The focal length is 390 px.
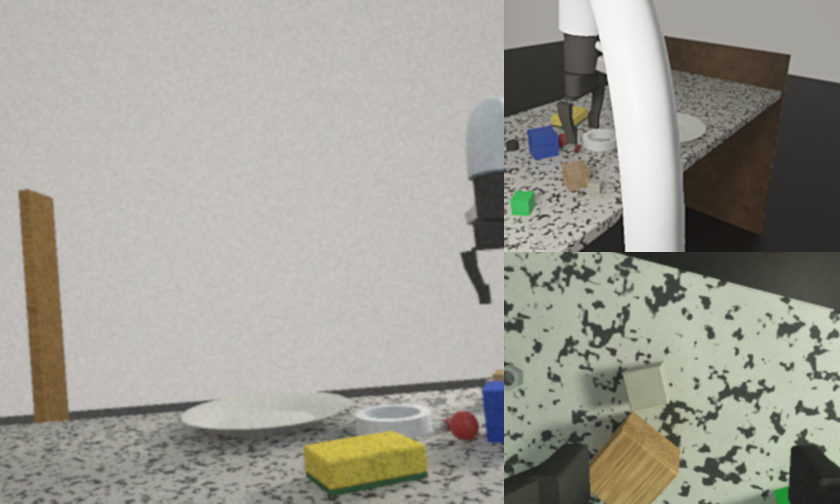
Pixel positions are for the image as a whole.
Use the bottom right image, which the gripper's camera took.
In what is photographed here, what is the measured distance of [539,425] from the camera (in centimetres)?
29.9

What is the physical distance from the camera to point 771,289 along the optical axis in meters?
1.002

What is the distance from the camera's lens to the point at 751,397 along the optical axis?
0.287 metres

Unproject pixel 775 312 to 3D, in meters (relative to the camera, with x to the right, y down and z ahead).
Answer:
(0.073, -0.046, 0.275)

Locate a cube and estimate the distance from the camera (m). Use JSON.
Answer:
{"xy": [646, 386], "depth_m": 0.262}

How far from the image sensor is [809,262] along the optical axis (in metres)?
0.985

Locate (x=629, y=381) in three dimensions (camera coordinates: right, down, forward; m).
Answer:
(-0.028, 0.002, 0.263)

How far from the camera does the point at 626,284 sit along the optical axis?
0.278 m

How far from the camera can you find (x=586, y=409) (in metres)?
0.295

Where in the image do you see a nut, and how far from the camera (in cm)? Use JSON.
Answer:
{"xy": [504, 382], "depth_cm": 29.0}

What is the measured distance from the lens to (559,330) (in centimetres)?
28.6

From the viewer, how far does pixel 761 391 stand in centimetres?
28.6
